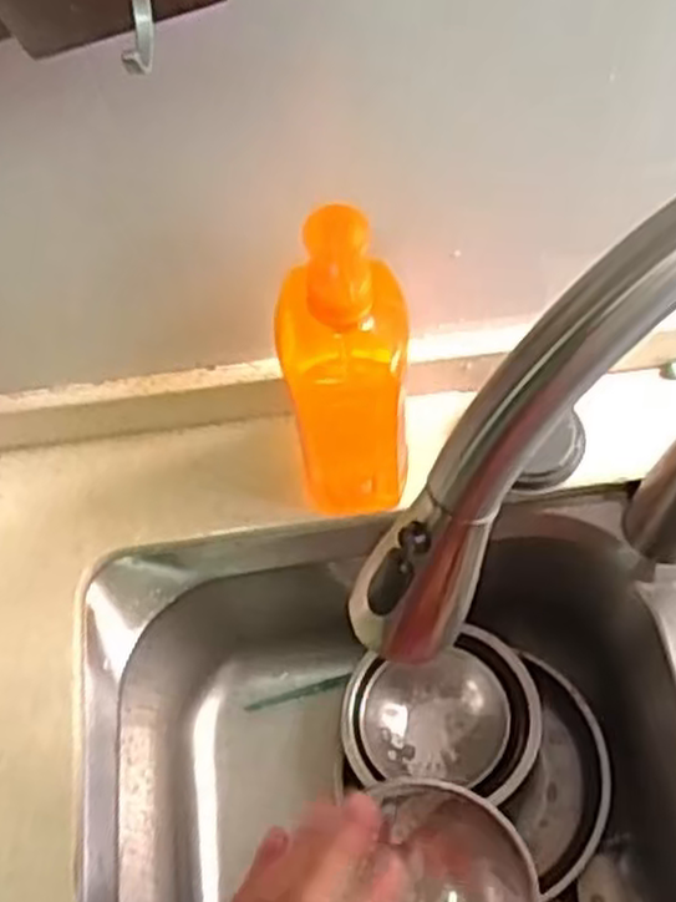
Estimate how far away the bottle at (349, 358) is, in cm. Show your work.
Edge pixels: (341, 203), (341, 515)
Actual size ~ 18.4 cm
Apparent size = 515 - 203 = 312 px
Focal length ~ 960 px
Depth = focal length * actual size / apparent size = 960 * 18.4 / 312 = 56.6 cm
